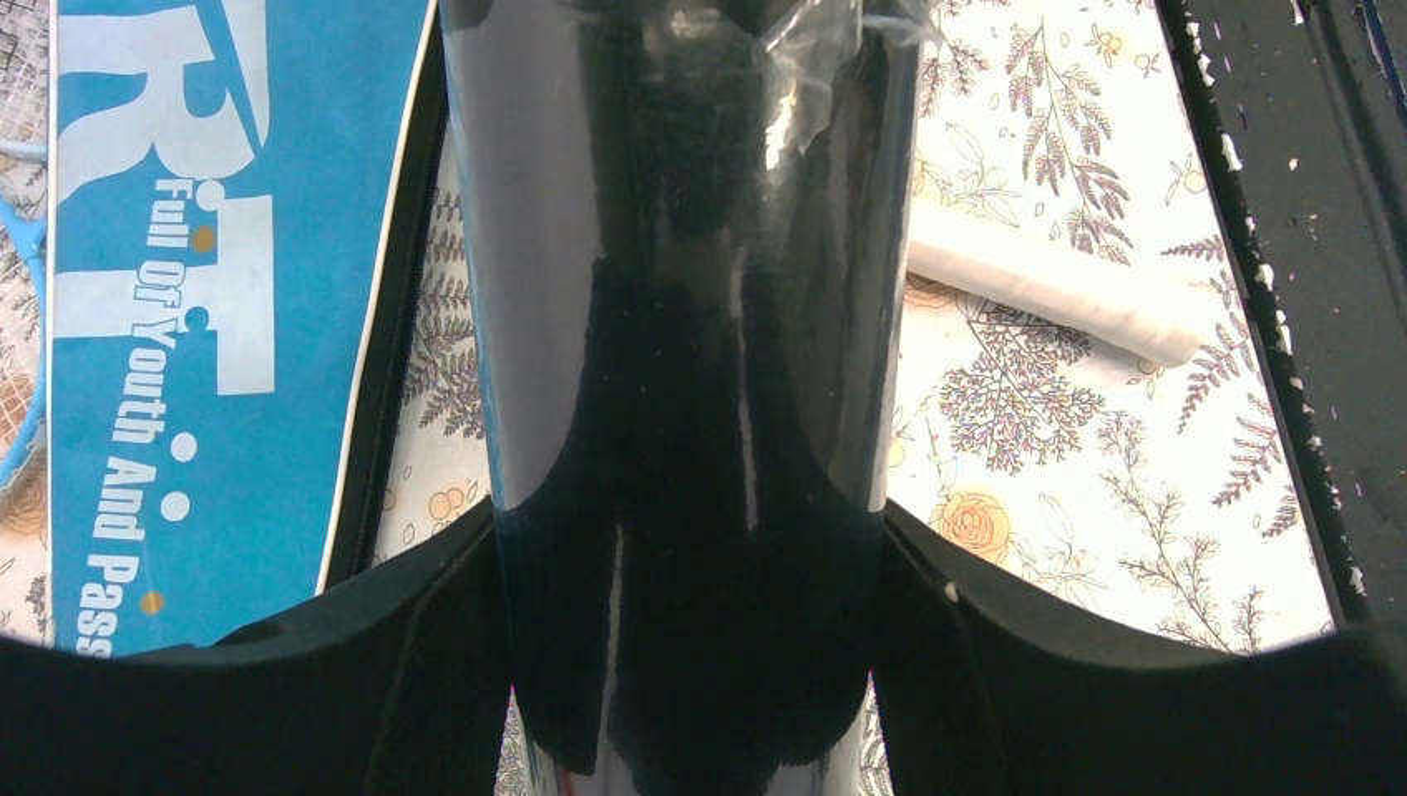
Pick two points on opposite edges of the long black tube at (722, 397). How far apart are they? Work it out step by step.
True size ≈ 5.5 cm
Opposite edges: (486, 397), (890, 397)
Size in the image = 890 − 486 = 404 px
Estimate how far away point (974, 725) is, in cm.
7.9
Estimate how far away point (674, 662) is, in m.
0.097
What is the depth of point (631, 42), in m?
0.070
